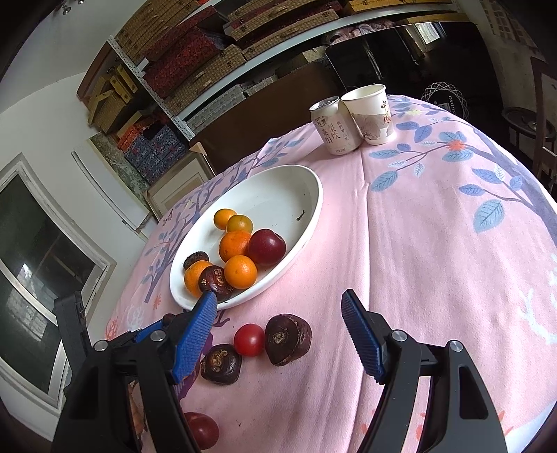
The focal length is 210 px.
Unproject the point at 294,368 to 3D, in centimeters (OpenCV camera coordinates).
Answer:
(1.2, 10.5, 15.1)

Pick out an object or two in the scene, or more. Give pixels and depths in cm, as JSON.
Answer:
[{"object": "drink can", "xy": [334, 127], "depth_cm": 29.1}, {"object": "red tomato", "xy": [249, 340], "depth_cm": 16.7}]

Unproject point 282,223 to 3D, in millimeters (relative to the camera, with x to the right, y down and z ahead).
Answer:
(3, -19, 280)

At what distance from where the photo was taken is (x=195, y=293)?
238mm

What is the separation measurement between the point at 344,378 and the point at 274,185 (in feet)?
0.97

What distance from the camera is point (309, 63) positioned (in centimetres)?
78.6

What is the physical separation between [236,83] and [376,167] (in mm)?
1152

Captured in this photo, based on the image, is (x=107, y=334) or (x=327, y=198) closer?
(x=327, y=198)

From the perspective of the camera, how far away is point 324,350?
0.15 meters

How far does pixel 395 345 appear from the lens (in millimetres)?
66

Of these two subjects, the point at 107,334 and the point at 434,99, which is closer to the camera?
the point at 107,334

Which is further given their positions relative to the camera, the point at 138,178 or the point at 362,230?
the point at 138,178

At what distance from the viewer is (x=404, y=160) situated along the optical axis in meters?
0.23

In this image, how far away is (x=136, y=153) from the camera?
4.167 ft

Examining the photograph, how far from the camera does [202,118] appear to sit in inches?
42.38

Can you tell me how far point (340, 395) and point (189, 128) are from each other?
4.619 feet

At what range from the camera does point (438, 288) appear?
0.12 meters

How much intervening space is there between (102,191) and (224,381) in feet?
5.22
